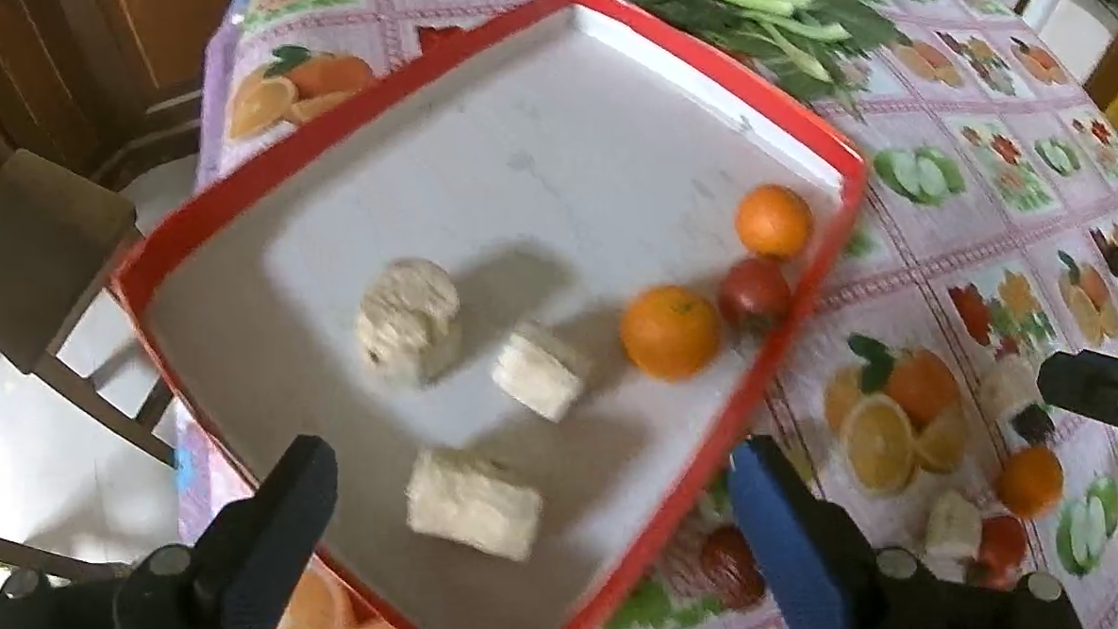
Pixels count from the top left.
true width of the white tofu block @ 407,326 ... 3 cm
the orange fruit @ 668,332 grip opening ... 4 cm
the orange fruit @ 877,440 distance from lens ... 21 cm
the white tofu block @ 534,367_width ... 3 cm
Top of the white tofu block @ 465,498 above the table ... 4 cm
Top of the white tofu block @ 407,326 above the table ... 4 cm
